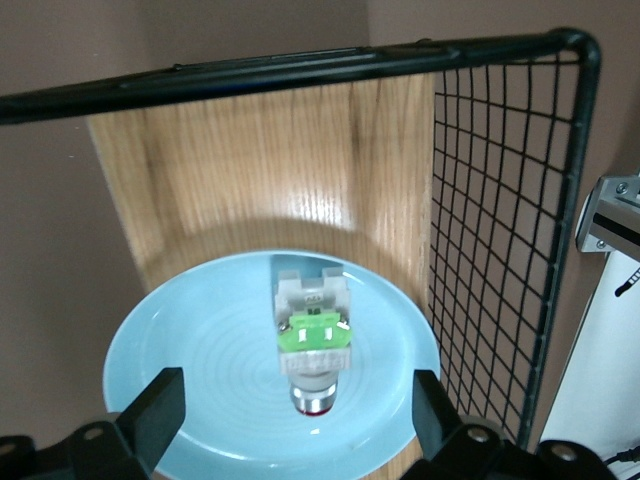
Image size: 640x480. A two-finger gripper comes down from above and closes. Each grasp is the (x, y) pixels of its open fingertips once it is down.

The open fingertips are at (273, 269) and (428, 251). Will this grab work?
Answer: No

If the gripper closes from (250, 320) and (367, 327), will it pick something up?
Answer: Yes

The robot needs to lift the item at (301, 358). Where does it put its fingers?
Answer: [[256, 319], [360, 332]]

